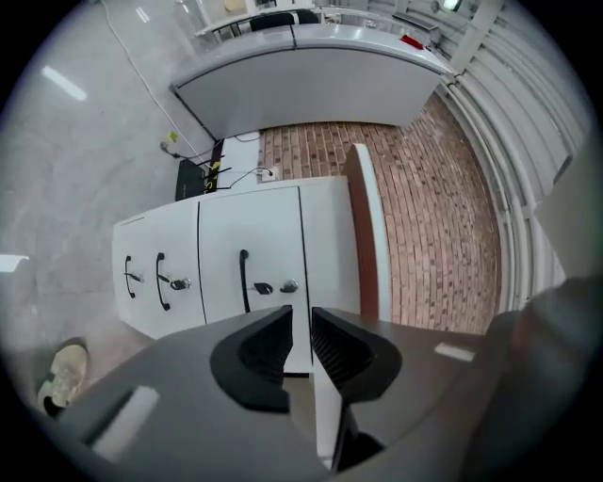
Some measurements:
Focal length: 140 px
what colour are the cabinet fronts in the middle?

white

What distance separates the spot at (364, 189) from the camera?

160 millimeters

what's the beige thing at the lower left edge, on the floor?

a shoe

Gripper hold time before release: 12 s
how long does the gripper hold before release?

It holds for 12 s before release.

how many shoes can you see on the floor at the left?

There is one shoe in view.

camera to the drawers at (268, 235) distance pls

213 millimeters

